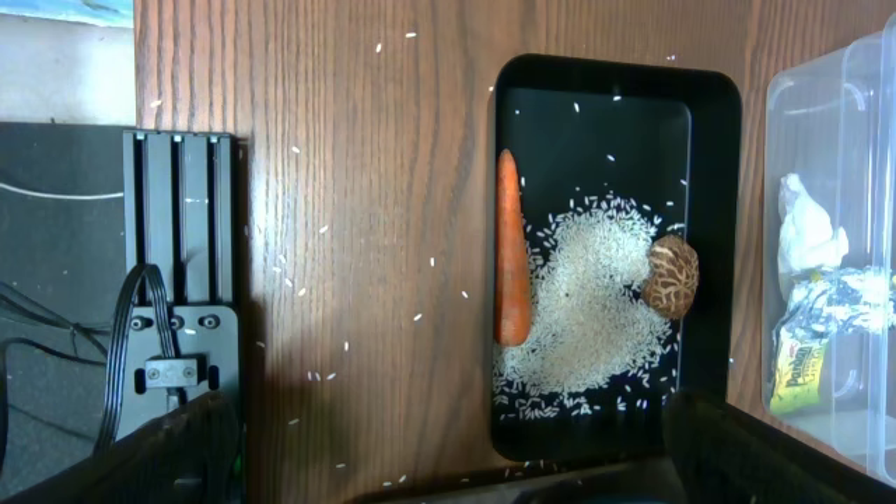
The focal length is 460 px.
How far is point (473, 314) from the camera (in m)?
0.334
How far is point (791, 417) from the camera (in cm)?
38.3
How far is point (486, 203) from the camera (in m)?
0.329
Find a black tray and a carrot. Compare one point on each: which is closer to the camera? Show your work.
Black tray: at (667, 128), depth ≈ 35.3 cm
Carrot: at (511, 266), depth ≈ 31.1 cm
Comparison: 31.1 < 35.3
Answer: carrot
